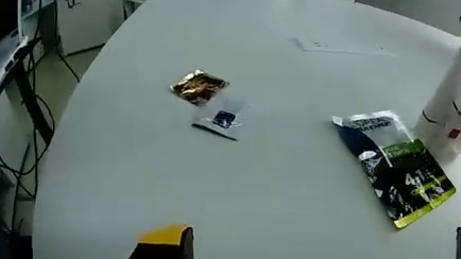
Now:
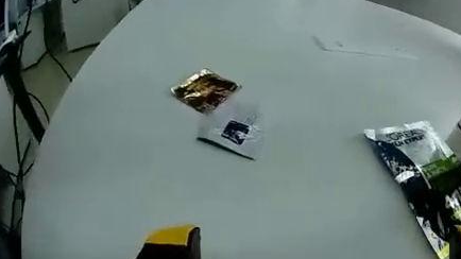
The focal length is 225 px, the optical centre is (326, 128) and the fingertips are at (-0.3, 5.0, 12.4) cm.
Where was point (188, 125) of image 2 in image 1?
[184, 116]
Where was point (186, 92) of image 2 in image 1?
[183, 89]
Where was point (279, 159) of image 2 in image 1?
[258, 141]
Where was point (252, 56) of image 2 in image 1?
[239, 58]
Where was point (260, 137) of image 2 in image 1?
[244, 123]
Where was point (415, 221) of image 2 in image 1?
[375, 194]
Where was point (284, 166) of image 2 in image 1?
[261, 146]
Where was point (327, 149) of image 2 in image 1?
[299, 133]
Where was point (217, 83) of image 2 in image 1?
[209, 81]
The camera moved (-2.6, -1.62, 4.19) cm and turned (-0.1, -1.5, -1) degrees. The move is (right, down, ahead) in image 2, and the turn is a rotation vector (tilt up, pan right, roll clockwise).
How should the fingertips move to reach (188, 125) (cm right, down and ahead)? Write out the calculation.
Match in image 1: (184, 116)
Lens distortion: too large to triangulate
Depth ≈ 19.0 cm
Right of the camera ≈ -13.5 cm
Down from the camera ≈ -0.3 cm
From the fingertips = (right, down, depth) - fingertips = (-13.5, -0.3, 19.0) - (-0.3, 5.0, 12.4) = (-13.2, -5.3, 6.6) cm
Between the fingers? no
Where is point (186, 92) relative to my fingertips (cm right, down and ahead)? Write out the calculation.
Match in image 1: (183, 89)
Lens distortion: too large to triangulate
Depth ≈ 21.8 cm
Right of the camera ≈ -15.9 cm
Down from the camera ≈ -4.1 cm
From the fingertips = (right, down, depth) - fingertips = (-15.9, -4.1, 21.8) - (-0.3, 5.0, 12.4) = (-15.6, -9.1, 9.4) cm
Between the fingers? no
